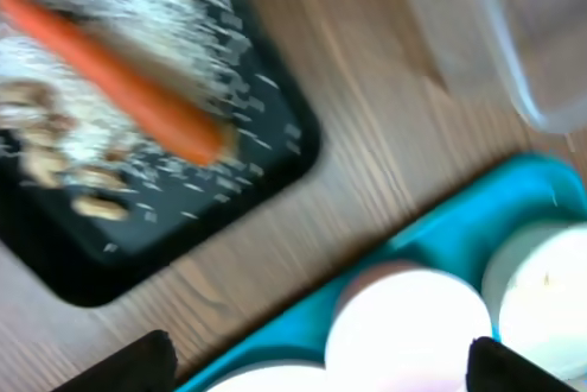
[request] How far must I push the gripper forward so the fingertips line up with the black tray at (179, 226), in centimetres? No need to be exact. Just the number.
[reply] 16
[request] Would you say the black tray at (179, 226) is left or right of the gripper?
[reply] left
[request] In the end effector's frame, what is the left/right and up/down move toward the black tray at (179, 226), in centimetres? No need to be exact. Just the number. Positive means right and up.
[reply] -10, -5
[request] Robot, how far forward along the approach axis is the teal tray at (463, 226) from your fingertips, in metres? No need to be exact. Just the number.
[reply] 0.19
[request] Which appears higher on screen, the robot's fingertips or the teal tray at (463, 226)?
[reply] the teal tray at (463, 226)
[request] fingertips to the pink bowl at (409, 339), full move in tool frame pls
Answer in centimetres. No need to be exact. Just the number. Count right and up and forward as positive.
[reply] 6, -13, 14
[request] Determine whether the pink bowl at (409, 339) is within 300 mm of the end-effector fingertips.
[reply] yes
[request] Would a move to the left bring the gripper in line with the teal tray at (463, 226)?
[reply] no
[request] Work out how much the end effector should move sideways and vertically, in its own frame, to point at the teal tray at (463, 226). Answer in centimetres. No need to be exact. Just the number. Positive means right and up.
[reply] 11, -7
